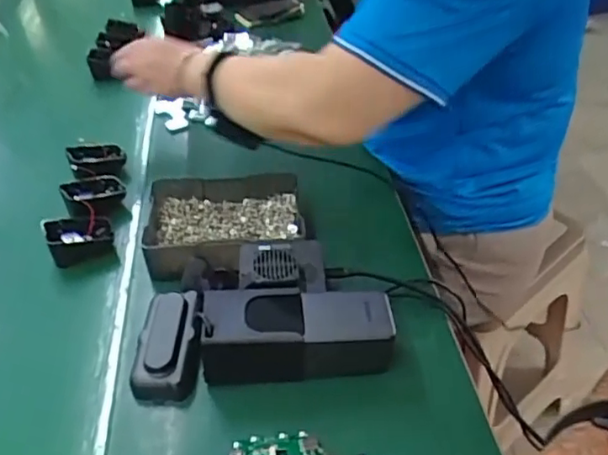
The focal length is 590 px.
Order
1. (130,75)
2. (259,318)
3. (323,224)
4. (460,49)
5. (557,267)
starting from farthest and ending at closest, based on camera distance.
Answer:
1. (557,267)
2. (323,224)
3. (130,75)
4. (460,49)
5. (259,318)

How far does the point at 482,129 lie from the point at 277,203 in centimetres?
25.5

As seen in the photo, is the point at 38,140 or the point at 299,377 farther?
the point at 38,140

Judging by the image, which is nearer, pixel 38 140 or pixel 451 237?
pixel 451 237

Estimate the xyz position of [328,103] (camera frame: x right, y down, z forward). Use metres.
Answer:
(0.026, -0.131, 0.619)

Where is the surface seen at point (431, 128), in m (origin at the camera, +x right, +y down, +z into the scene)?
(0.150, -0.116, 0.689)

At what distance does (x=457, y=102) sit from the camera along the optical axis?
64.0cm

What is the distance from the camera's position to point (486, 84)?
629 millimetres

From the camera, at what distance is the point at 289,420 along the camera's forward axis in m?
0.489

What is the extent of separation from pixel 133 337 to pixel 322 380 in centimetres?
17.4

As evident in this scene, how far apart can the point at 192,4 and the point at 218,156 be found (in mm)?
460

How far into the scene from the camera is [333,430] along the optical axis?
49.3 cm

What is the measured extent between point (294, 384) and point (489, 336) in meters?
0.480

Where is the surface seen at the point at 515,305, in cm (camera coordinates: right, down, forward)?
(31.5, 11.6, 87.5)

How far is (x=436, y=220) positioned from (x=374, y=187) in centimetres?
8.9

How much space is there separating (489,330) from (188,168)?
1.680 ft

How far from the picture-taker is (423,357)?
50.3 cm

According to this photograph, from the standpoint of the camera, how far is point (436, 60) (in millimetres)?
556

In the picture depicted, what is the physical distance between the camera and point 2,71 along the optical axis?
130.1 centimetres

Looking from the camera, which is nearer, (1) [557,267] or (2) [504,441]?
(1) [557,267]

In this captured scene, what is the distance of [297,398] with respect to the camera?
1.603 feet

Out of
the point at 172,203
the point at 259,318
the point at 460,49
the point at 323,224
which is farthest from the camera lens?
the point at 323,224

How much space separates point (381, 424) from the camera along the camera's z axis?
0.497 meters
